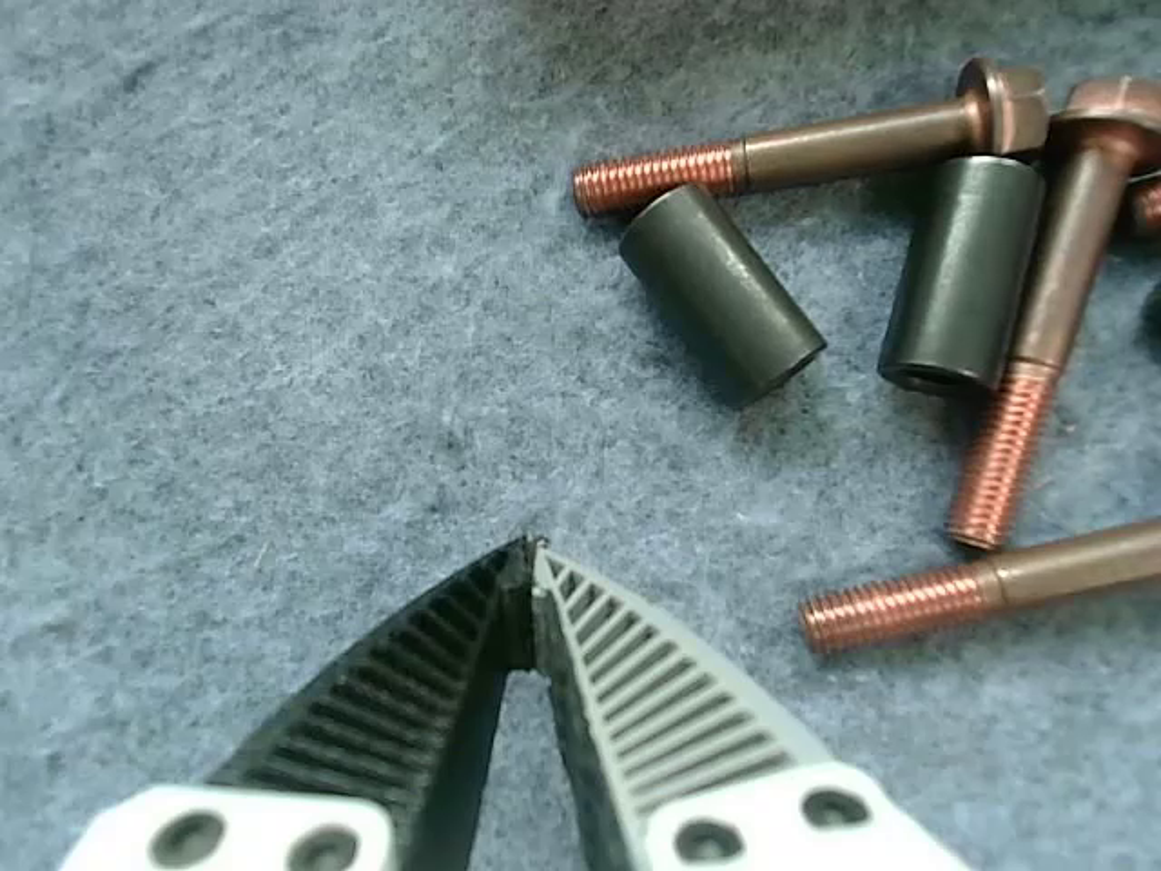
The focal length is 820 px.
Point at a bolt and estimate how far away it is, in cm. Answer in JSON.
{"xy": [817, 146], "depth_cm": 13.4}
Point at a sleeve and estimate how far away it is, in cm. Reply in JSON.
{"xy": [724, 289], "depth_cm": 12.7}
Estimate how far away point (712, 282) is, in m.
0.13
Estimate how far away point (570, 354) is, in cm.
14.4
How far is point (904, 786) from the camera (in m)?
0.13
